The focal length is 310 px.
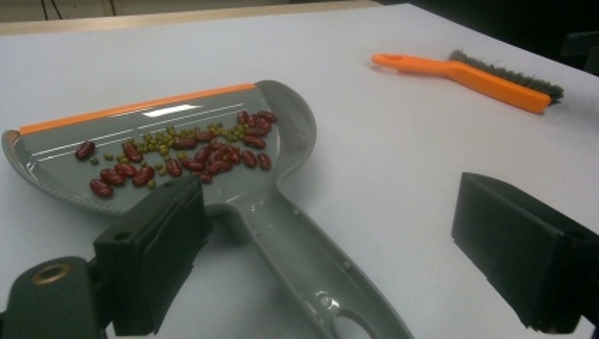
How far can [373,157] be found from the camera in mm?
241

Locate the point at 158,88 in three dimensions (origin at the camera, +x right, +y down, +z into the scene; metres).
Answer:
(-0.124, -0.072, 0.269)

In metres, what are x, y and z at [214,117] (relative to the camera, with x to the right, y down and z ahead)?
(-0.066, -0.040, 0.234)

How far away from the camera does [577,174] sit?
26.6cm

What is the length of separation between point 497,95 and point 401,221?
0.839ft

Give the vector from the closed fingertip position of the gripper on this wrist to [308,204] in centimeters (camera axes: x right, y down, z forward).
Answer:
(-0.4, 1.5, 8.3)

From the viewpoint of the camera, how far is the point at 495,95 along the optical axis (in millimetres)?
354

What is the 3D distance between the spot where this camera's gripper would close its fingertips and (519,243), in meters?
0.06

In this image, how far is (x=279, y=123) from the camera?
0.777ft

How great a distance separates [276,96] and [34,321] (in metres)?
0.22

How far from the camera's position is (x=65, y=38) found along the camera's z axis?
30.6cm

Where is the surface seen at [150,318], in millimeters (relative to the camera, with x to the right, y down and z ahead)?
(-31, 31, 63)

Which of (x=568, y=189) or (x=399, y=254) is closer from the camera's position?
(x=399, y=254)

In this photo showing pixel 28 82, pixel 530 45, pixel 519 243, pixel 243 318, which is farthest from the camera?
pixel 530 45

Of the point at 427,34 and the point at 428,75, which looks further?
the point at 427,34

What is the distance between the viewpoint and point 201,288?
5.76 inches

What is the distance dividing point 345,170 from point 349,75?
0.526 ft

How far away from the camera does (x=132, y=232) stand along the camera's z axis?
0.202 ft

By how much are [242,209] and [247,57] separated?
0.22 meters

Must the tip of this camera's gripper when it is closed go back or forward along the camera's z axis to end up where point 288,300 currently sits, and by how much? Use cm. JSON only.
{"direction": "forward", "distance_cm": 3.5}

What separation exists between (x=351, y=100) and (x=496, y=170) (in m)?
0.14

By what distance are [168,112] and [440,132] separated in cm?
23.4

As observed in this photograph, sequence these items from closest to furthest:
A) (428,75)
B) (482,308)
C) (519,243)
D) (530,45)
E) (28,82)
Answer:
(519,243), (482,308), (28,82), (428,75), (530,45)

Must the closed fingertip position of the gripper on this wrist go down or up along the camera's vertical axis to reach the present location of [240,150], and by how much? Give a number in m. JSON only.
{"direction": "up", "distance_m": 0.021}

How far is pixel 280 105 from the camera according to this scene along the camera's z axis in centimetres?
24.3

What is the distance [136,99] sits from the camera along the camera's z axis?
25.1 cm

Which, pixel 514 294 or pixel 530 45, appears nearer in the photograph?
pixel 514 294
